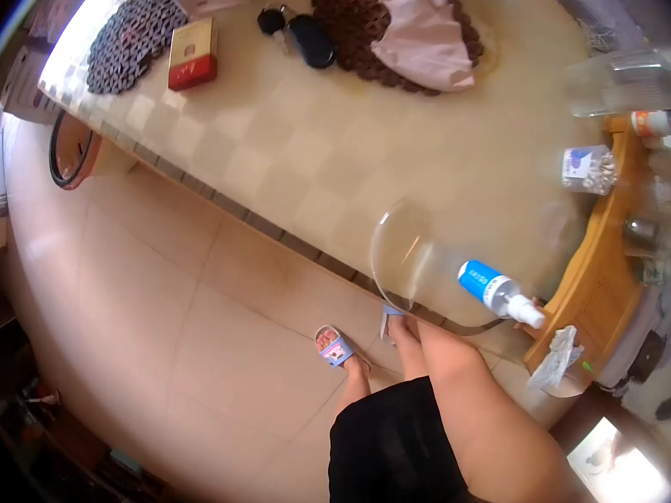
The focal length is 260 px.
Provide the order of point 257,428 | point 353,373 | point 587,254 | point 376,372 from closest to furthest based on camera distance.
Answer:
point 587,254 < point 353,373 < point 376,372 < point 257,428

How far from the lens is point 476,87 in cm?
24.6

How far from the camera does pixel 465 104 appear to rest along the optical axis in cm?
25.5

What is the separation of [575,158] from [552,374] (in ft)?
1.103

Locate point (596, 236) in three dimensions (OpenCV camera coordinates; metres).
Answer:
(0.372, -0.018, 0.238)

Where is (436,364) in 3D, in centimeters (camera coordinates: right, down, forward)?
(15.3, 17.6, 36.0)

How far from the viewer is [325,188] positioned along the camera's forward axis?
0.270 metres

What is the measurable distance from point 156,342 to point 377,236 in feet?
3.380

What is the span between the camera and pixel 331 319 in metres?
0.792

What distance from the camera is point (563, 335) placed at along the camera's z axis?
0.247m

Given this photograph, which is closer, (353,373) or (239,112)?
(239,112)

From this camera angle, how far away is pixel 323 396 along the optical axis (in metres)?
0.881

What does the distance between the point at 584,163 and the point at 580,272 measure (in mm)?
155

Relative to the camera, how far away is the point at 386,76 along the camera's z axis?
0.776 feet

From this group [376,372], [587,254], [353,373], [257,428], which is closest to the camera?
[587,254]

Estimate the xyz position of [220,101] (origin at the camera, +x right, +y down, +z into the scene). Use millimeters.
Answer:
(-131, -165, 239)

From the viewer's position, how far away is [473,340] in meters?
0.326

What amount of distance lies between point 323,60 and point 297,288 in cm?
62.9

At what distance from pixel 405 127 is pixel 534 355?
1.134 ft

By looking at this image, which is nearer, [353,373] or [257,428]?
[353,373]

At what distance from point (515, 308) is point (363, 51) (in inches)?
12.09

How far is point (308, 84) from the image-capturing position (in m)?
0.242
